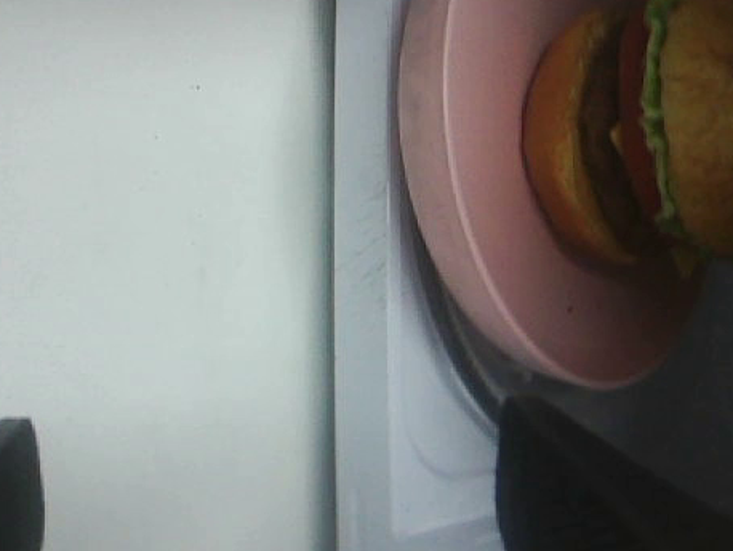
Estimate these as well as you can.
For it to be horizontally centred in the picture, the burger would have to travel to the left.
In image terms, to be aligned with the gripper, the bun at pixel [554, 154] must travel to the left.
Gripper direction (vertical, image) to get away from the burger: down.
